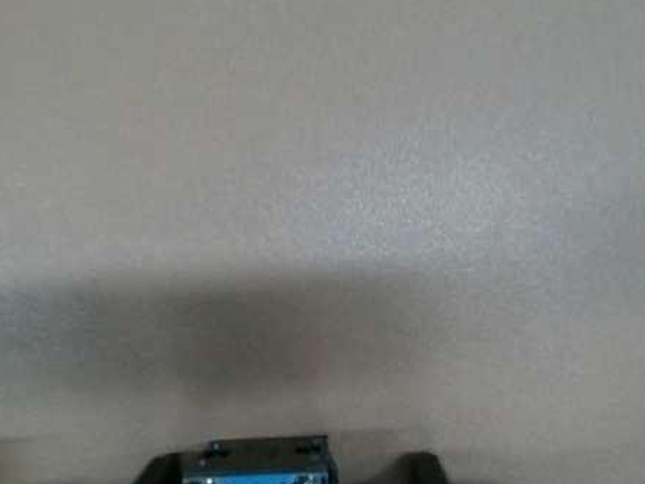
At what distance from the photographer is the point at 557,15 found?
155mm

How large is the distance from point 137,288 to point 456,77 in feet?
0.344

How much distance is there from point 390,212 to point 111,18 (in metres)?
0.093

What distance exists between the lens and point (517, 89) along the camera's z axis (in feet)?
0.507

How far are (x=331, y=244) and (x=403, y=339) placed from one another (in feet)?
0.106

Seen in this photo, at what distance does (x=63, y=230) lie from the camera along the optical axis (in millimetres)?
156

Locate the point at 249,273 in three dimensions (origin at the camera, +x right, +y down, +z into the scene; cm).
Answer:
(-2.0, 0.9, 15.4)

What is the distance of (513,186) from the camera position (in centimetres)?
15.3

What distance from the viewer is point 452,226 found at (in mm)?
153

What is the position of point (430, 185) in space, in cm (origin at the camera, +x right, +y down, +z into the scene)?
(3.0, -1.5, 15.4)

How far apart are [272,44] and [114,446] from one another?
11.9 centimetres

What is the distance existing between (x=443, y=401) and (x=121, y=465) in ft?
0.297

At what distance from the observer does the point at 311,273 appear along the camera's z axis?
0.154 meters

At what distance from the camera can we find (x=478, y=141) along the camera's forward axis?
0.154 meters

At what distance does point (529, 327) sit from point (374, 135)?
0.067 meters

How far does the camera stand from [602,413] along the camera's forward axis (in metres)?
0.150

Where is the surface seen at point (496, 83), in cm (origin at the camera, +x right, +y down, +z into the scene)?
(4.7, -4.3, 15.5)

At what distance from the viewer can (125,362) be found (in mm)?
154
